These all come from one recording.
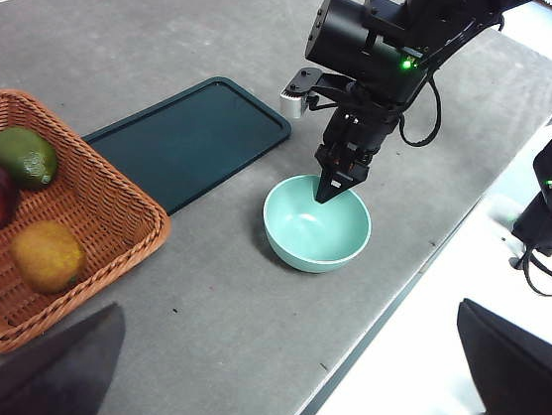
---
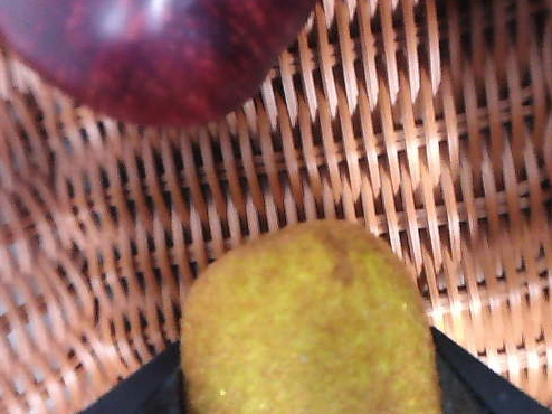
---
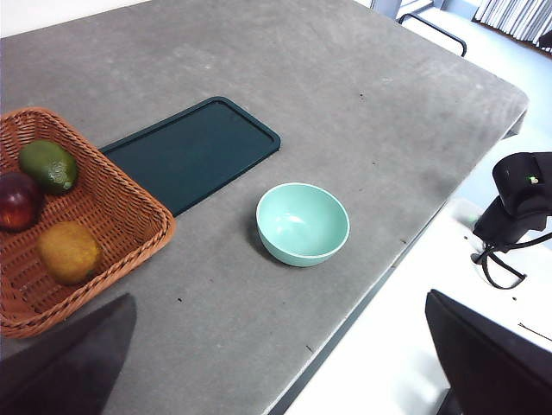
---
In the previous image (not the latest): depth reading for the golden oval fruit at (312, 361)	0.08m
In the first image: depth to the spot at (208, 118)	0.64m
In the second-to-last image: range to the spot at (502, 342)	0.14m
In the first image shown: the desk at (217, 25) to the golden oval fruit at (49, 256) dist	0.55m
